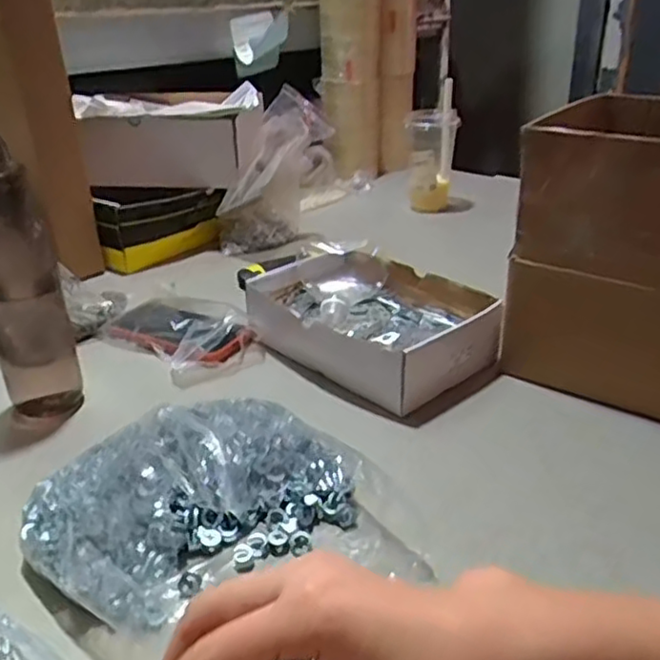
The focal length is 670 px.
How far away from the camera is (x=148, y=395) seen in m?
0.68

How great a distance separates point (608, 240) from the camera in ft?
1.93

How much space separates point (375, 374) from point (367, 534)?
0.18 metres

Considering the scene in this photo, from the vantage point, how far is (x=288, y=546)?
0.47m

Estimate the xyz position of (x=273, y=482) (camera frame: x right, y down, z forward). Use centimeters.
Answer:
(-4.3, 11.5, 50.7)

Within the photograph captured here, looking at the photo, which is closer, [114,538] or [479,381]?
[114,538]

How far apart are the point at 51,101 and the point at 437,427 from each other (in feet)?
1.99

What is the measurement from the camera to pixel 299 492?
505mm

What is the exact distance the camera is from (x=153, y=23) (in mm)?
1035

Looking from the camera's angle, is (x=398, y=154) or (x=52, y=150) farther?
(x=398, y=154)

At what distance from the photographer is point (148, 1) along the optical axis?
3.334ft

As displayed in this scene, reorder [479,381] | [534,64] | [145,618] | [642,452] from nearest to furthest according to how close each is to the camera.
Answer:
[145,618] → [642,452] → [479,381] → [534,64]

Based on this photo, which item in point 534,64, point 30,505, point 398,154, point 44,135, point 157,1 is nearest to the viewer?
point 30,505

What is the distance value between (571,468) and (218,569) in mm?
291

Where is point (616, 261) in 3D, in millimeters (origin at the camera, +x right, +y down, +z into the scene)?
(249, -59, 584)

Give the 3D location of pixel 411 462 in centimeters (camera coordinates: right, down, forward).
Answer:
(6.6, 10.6, 54.1)

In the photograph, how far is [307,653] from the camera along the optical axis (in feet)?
0.85

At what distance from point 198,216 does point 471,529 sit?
653 mm

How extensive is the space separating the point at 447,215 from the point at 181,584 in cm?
89.1

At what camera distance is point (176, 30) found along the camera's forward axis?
3.523 feet

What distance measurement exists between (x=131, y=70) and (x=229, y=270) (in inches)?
15.37

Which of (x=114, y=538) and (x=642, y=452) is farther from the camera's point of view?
(x=642, y=452)

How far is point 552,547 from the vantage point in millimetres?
480
